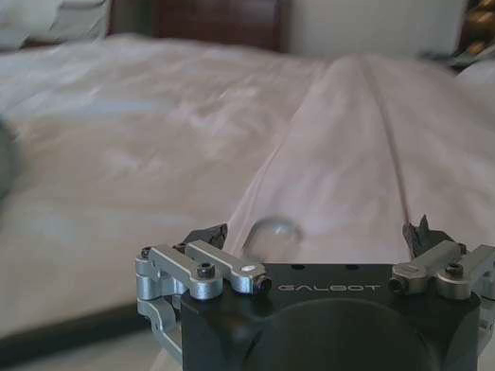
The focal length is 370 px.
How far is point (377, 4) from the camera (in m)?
3.37
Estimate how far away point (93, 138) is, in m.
0.68
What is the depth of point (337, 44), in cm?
354.6
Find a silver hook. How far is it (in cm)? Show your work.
Location: (274, 229)
Opposite edges: (249, 233), (297, 245)
Span in pixels = sqrt((297 - 249)^2 + (245 - 233)^2) = 49 px
Physical span ≈ 5.6 cm
Distance from the camera = focal length * physical span / span in pixels = 370 * 5.6 / 49 = 42.3 cm
